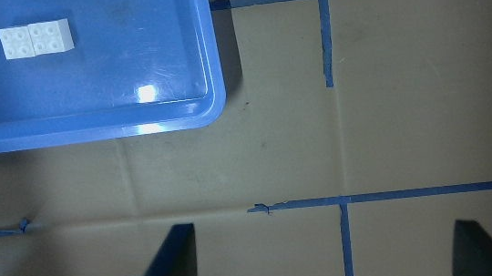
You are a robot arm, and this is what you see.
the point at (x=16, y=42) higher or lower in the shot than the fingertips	higher
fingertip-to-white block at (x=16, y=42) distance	16.1 in
